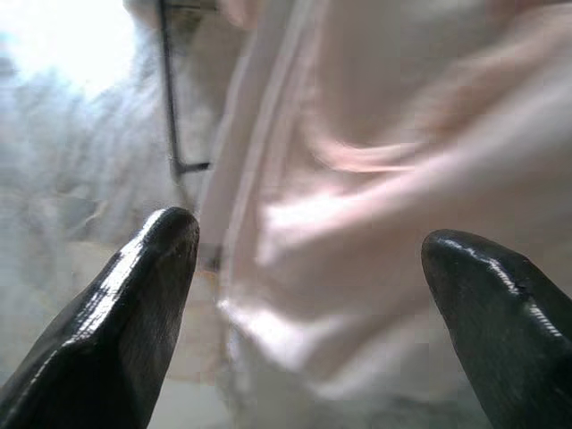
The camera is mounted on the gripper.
For this photo, is point (169, 98) or point (168, 332) closer to the camera? point (168, 332)
dist point (130, 74) to point (159, 280), in millimeters? 1083 mm
Give the depth of point (12, 281) relative to the camera. I need it in millimeters. 731 mm
Which lies at a shorter distance from the camera: point (130, 74) or point (82, 309)? point (82, 309)
Which is further into the scene, point (95, 256) or point (159, 280)? point (95, 256)
